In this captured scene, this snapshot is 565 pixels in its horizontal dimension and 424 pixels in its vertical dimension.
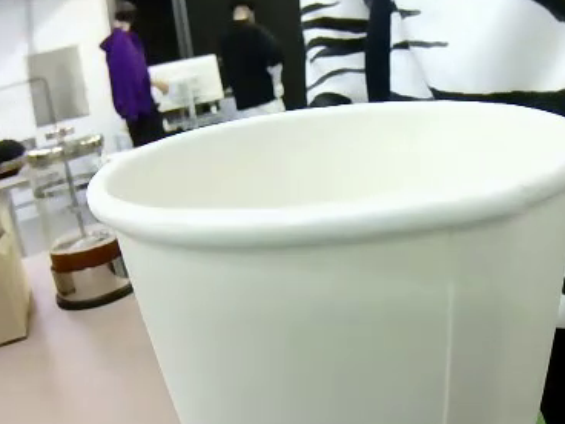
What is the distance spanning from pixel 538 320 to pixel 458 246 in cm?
2.3

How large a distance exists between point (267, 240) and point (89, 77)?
21.342 ft

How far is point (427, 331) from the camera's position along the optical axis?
0.066 m

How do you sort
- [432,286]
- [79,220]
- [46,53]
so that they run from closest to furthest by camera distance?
[432,286] → [79,220] → [46,53]

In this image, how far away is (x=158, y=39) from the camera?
20.390ft

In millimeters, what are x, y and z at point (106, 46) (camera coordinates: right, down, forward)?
(-1361, -1279, 4050)

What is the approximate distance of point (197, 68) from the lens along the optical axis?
5.038 metres

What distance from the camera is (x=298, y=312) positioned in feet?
0.213

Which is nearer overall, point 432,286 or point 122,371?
point 432,286

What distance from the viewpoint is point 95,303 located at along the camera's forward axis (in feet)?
1.833

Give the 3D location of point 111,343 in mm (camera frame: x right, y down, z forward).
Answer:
(-152, 112, 467)

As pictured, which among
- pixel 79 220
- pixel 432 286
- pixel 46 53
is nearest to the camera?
pixel 432 286

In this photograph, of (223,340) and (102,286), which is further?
(102,286)

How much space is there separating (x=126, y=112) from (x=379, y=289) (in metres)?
4.306

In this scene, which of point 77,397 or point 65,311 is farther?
point 65,311

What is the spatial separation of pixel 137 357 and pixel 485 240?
1.350 feet

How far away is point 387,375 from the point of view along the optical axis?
6.8 centimetres

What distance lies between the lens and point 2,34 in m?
5.539

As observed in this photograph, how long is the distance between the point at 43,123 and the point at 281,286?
6383 mm

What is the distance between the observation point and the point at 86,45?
19.557 feet

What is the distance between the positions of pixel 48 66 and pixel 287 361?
6447 mm

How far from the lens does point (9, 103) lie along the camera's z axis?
5.590m

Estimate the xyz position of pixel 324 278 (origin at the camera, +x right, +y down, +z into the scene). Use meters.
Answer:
(0.005, 0.008, 0.063)
